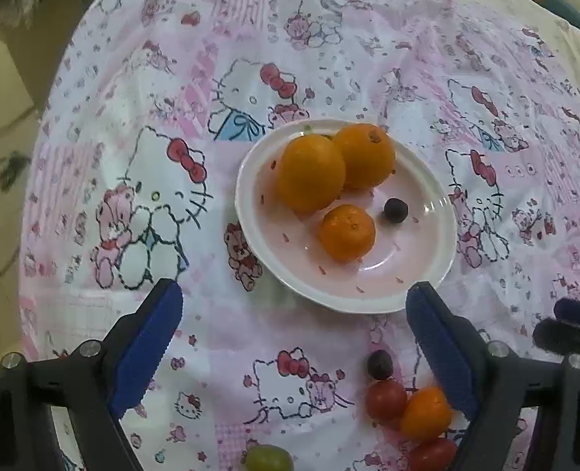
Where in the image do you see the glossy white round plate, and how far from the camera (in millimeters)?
(437, 240), 260 millimeters

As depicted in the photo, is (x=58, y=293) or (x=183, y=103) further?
(x=183, y=103)

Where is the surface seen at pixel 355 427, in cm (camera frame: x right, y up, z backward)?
(4.6, -14.1, -19.3)

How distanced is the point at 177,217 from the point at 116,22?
28.4 centimetres

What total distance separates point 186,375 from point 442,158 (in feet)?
1.061

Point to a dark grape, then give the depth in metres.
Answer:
(394, 210), 0.273 metres

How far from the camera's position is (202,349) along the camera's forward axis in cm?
19.4

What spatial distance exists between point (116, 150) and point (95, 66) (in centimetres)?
14.2

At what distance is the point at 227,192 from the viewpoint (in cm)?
25.2

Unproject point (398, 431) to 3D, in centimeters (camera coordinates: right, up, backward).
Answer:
(8.0, -15.0, -19.3)

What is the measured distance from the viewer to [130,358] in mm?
72

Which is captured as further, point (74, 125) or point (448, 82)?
point (448, 82)

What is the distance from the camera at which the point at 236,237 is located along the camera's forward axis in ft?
0.789

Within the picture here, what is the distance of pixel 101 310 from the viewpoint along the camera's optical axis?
0.187m

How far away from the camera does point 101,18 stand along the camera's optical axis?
0.852ft

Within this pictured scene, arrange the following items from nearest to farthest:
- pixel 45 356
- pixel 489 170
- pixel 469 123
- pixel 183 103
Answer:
pixel 45 356
pixel 183 103
pixel 489 170
pixel 469 123

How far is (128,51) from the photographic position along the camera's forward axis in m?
0.285

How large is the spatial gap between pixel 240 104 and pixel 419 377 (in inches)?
11.96

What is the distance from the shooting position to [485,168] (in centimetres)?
31.4
